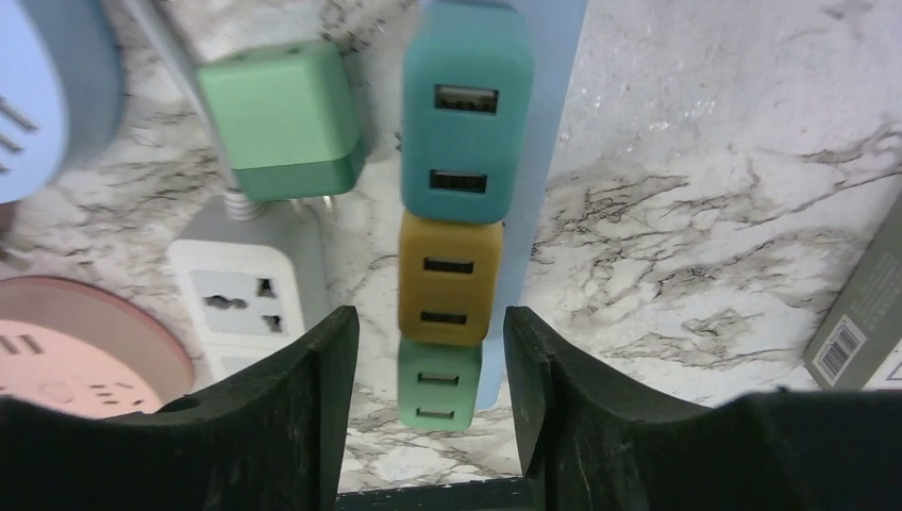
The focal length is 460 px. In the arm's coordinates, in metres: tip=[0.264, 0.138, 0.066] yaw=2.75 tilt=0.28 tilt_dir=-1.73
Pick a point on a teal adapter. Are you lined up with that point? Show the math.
Teal adapter: at (468, 59)
Where the gripper would land: (433, 315)
Gap right in the image ≈ 0.010 m
Gap up in the image ≈ 0.082 m
Image right, in the arm's axes = (cos(yaw), sin(yaw)) = (cos(2.75), sin(2.75)) = (-0.924, 0.382)
Image up, in the arm's axes = (-sin(yaw), cos(yaw)) = (-0.382, -0.924)
Move = gap right * image right + gap up * image up = 0.010 * (-0.924, 0.382) + 0.082 * (-0.382, -0.924) = (-0.041, -0.072) m
New position = tip + move = (0.264, 0.138) + (-0.041, -0.072) = (0.223, 0.066) m
Length of the move = sqrt((-0.041)^2 + (-0.072)^2) = 0.083 m
Lined up (within 0.02 m)? 0.083 >= 0.02, so no
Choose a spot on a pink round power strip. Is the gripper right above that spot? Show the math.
Pink round power strip: at (95, 362)
Where the gripper would land: (433, 315)
Gap right in the image ≈ -0.162 m
Gap up in the image ≈ -0.060 m
Image right, in the arm's axes = (cos(yaw), sin(yaw)) = (cos(2.75), sin(2.75)) = (-0.924, 0.382)
Image up, in the arm's axes = (-sin(yaw), cos(yaw)) = (-0.382, -0.924)
Move = gap right * image right + gap up * image up = -0.162 * (-0.924, 0.382) + (-0.060) * (-0.382, -0.924) = (0.173, -0.006) m
New position = tip + move = (0.264, 0.138) + (0.173, -0.006) = (0.437, 0.132) m
Length of the move = sqrt(0.173^2 + (-0.006)^2) = 0.173 m
Lined up (within 0.02 m)? 0.173 >= 0.02, so no
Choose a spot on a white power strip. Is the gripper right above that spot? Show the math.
White power strip: at (249, 266)
Where the gripper would land: (433, 315)
Gap right in the image ≈ -0.071 m
Gap up in the image ≈ 0.000 m
Image right, in the arm's axes = (cos(yaw), sin(yaw)) = (cos(2.75), sin(2.75)) = (-0.924, 0.382)
Image up, in the arm's axes = (-sin(yaw), cos(yaw)) = (-0.382, -0.924)
Move = gap right * image right + gap up * image up = -0.071 * (-0.924, 0.382) + 0.000 * (-0.382, -0.924) = (0.066, -0.027) m
New position = tip + move = (0.264, 0.138) + (0.066, -0.027) = (0.330, 0.111) m
Length of the move = sqrt(0.066^2 + (-0.027)^2) = 0.071 m
Lined up (within 0.02 m)? 0.071 >= 0.02, so no
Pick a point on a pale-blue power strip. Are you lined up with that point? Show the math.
Pale-blue power strip: at (61, 68)
Where the gripper would land: (433, 315)
Gap right in the image ≈ -0.111 m
Gap up in the image ≈ 0.070 m
Image right, in the arm's axes = (cos(yaw), sin(yaw)) = (cos(2.75), sin(2.75)) = (-0.924, 0.382)
Image up, in the arm's axes = (-sin(yaw), cos(yaw)) = (-0.382, -0.924)
Move = gap right * image right + gap up * image up = -0.111 * (-0.924, 0.382) + 0.070 * (-0.382, -0.924) = (0.076, -0.107) m
New position = tip + move = (0.264, 0.138) + (0.076, -0.107) = (0.340, 0.031) m
Length of the move = sqrt(0.076^2 + (-0.107)^2) = 0.131 m
Lined up (within 0.02 m)? 0.131 >= 0.02, so no
